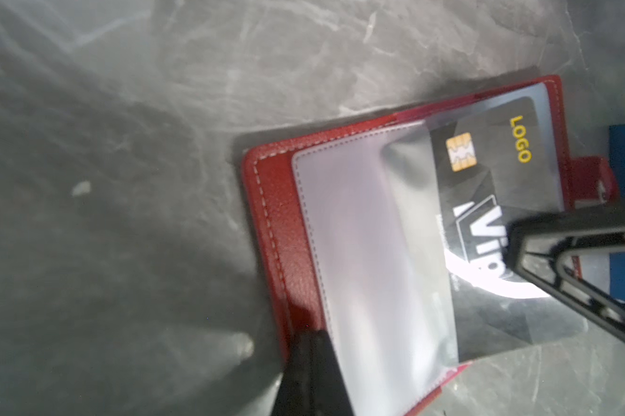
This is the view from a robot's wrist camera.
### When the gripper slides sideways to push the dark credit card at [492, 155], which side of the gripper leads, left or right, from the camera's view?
Right.

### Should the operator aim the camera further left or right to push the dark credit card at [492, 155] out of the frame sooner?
Left.

